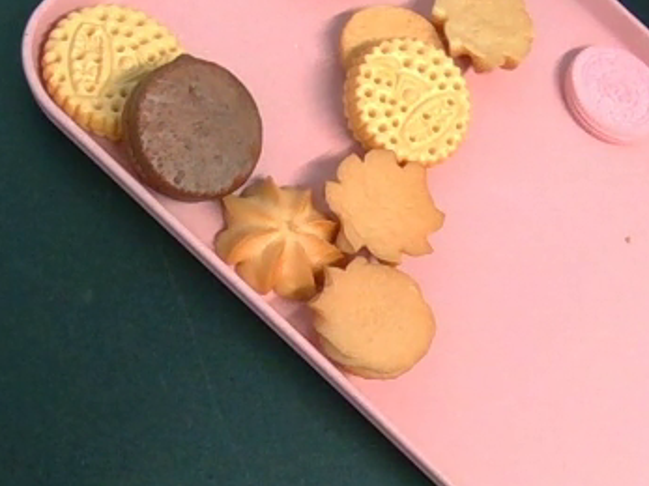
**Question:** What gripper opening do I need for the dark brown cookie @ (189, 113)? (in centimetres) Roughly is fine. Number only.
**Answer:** 4

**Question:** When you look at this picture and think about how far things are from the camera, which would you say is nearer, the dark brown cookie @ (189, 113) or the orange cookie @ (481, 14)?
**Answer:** dark brown cookie

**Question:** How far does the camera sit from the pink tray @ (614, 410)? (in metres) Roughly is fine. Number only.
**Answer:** 0.29

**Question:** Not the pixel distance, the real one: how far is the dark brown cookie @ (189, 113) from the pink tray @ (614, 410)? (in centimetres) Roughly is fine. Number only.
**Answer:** 18

